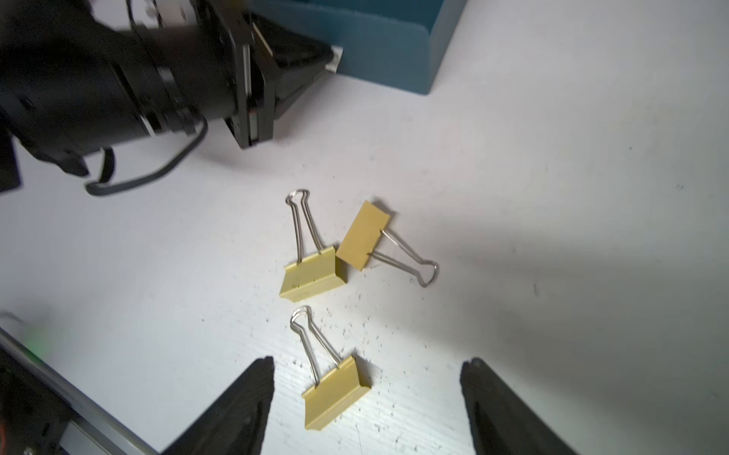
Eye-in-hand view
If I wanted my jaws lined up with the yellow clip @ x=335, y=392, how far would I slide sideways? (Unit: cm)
left by 2.4 cm
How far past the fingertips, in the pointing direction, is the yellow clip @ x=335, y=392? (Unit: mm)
57 mm
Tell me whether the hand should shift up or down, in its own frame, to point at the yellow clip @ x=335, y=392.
down
